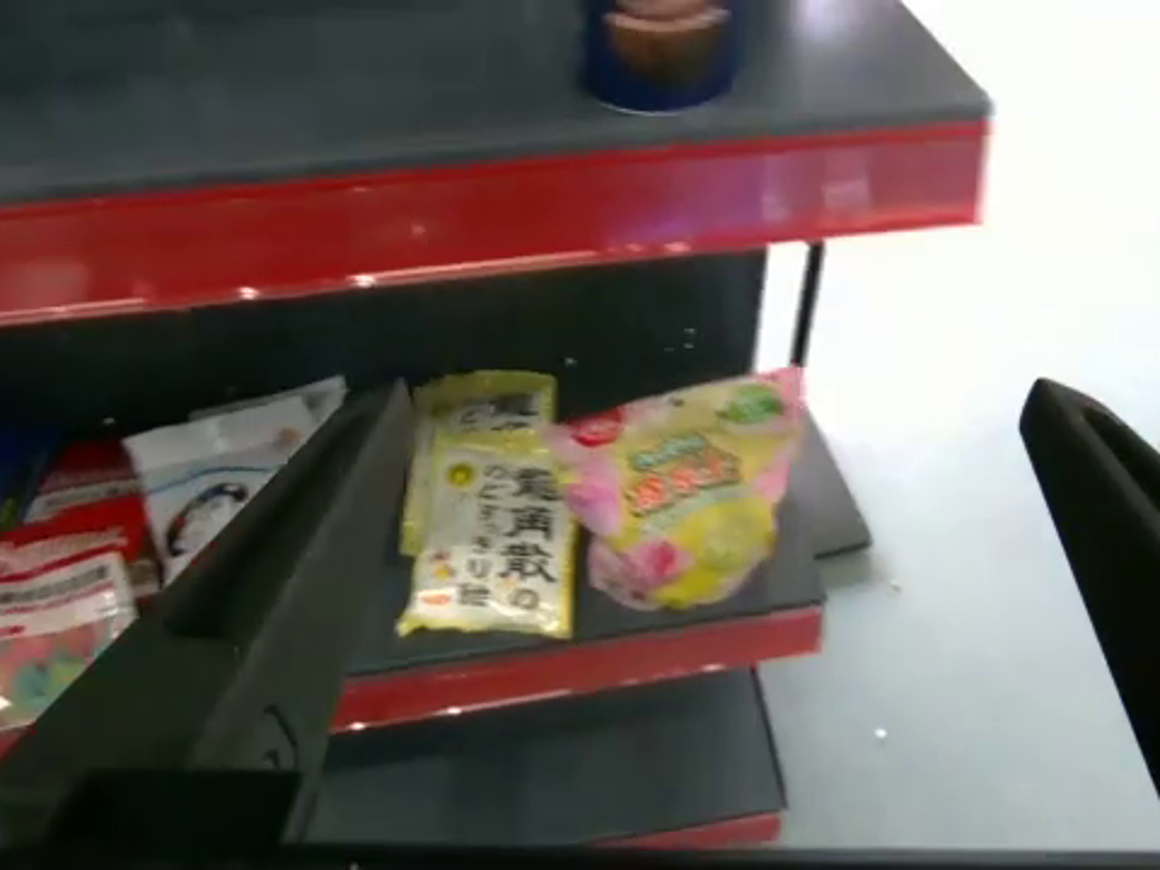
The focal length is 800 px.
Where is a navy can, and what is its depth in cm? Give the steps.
Location: (663, 44)
Edge pixels: (586, 55), (740, 55)
Apparent size = 740 - 586 = 154 px
True size ≈ 5.7 cm
Distance = focal length * true size / apparent size = 800 * 5.7 / 154 = 29.6 cm
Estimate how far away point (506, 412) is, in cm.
73.7
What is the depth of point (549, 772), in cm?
94.0
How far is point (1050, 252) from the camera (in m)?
1.70
